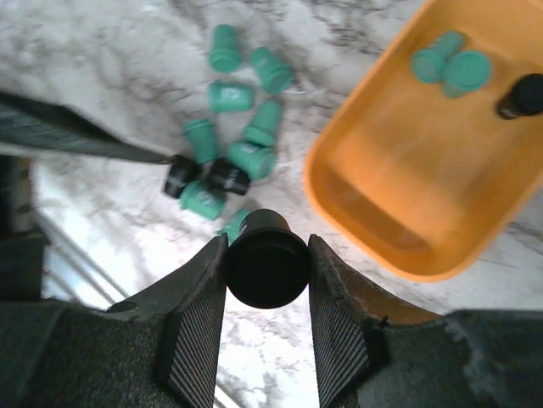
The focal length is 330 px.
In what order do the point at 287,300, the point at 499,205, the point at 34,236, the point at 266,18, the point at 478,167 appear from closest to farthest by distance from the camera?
the point at 287,300, the point at 34,236, the point at 499,205, the point at 478,167, the point at 266,18

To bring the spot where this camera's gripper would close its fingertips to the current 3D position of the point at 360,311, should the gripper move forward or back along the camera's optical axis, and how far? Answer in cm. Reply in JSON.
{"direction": "back", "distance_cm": 7.9}

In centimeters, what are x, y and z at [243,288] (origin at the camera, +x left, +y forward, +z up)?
(1.2, 13.1, -3.2)

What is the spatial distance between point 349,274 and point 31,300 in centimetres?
19.6

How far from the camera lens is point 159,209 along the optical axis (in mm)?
383

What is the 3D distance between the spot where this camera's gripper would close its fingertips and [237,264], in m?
0.023

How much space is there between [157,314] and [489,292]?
35.4cm

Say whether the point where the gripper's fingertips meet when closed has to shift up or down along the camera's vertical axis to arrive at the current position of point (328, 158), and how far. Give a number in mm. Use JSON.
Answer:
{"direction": "up", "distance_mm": 67}

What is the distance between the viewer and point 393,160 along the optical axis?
0.339 metres

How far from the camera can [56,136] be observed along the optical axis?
0.142 meters

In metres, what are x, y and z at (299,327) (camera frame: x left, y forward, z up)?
(-0.027, 0.353, -0.129)

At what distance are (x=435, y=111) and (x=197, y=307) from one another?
0.333 metres

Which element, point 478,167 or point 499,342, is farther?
point 478,167

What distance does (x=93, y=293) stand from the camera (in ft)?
1.296

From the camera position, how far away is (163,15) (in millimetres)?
390

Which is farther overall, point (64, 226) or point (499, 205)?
point (64, 226)

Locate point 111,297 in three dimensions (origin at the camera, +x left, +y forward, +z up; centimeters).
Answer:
(19.1, 39.1, -10.8)

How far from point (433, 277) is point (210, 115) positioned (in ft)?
0.914

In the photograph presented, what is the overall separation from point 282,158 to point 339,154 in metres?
0.060

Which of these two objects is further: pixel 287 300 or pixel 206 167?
pixel 206 167

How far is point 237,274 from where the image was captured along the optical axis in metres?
0.129

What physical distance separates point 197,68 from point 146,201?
0.163 metres

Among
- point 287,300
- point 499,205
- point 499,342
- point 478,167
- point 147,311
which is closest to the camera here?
point 499,342

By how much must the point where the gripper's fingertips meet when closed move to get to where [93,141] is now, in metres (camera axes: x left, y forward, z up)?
(0.075, 0.000, 0.047)

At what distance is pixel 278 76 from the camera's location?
335 mm

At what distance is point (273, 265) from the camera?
0.129 m

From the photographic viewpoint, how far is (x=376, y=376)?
0.191 ft
